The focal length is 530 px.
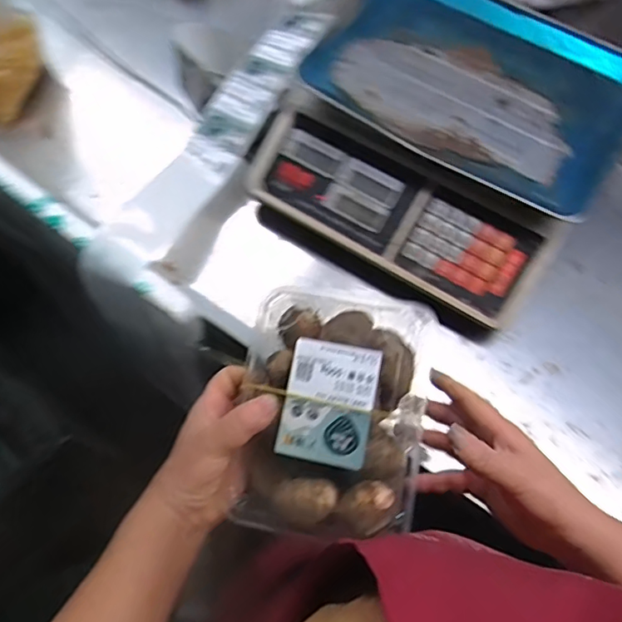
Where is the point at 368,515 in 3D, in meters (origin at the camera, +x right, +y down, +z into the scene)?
(0.038, 0.134, 0.345)

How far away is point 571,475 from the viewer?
51.0 centimetres

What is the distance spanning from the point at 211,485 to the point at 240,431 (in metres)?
0.043

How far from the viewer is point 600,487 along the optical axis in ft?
1.638

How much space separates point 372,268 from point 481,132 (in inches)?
6.83

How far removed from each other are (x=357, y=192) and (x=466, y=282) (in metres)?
0.145

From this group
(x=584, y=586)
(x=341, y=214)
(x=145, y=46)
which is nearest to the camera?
(x=584, y=586)

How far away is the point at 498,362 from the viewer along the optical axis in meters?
0.547

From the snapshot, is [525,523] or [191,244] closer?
[525,523]

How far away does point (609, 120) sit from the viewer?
1.795 feet

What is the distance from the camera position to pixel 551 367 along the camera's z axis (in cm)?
54.4

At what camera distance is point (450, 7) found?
57.9 cm

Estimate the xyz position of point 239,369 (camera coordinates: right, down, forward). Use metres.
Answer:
(-0.055, 0.046, 0.412)

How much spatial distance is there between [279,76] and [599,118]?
0.338 m

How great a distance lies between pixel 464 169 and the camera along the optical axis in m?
0.509

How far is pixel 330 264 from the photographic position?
1.938 ft

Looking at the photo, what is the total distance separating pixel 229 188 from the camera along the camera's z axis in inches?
23.58

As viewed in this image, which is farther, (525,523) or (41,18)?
(41,18)

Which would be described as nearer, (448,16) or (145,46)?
(448,16)

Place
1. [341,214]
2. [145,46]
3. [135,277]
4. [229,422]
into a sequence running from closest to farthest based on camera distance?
[229,422] → [135,277] → [341,214] → [145,46]

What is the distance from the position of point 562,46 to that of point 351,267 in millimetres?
316

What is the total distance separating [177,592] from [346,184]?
40.2cm

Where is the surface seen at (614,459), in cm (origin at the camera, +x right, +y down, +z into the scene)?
(29.0, 14.2, 50.7)
